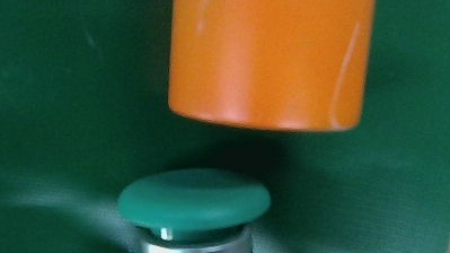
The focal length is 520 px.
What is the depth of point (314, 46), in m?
0.104
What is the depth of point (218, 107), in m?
0.108
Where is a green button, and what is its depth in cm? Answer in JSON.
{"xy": [183, 200], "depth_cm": 12.2}
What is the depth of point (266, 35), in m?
0.103
